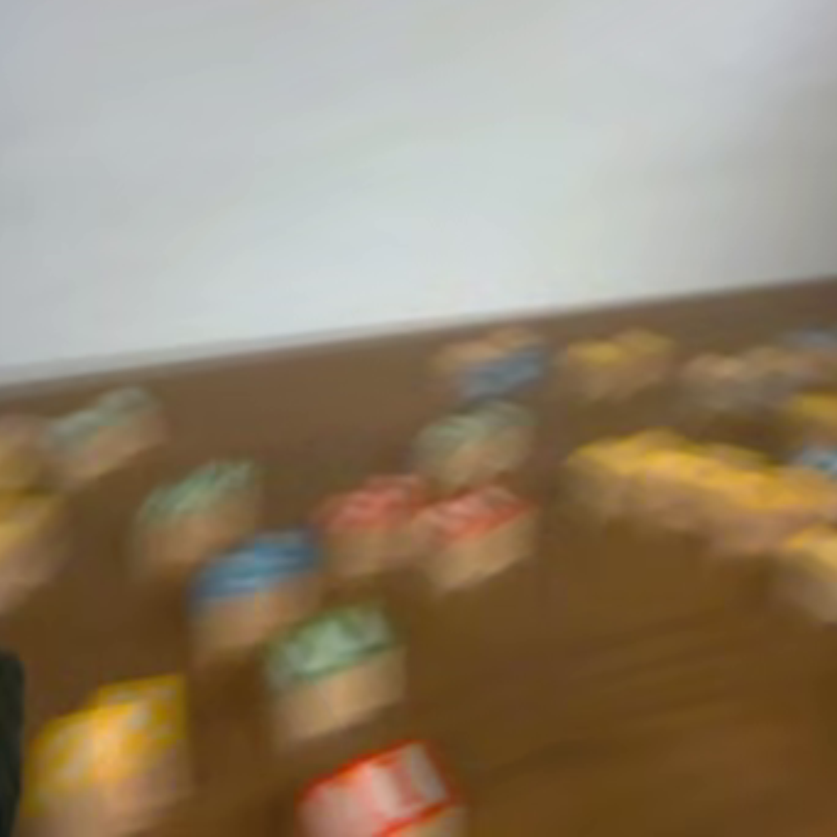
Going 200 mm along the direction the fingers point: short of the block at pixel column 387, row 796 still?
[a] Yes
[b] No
[b] No

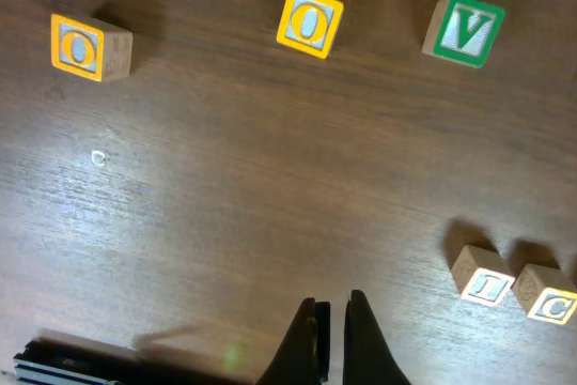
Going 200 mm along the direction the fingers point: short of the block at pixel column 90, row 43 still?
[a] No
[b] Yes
[a] No

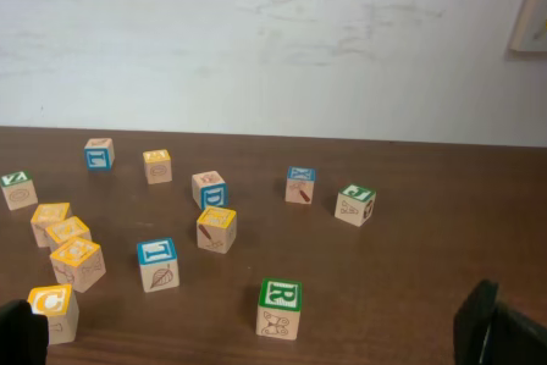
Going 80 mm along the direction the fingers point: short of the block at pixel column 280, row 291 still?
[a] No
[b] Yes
[b] Yes

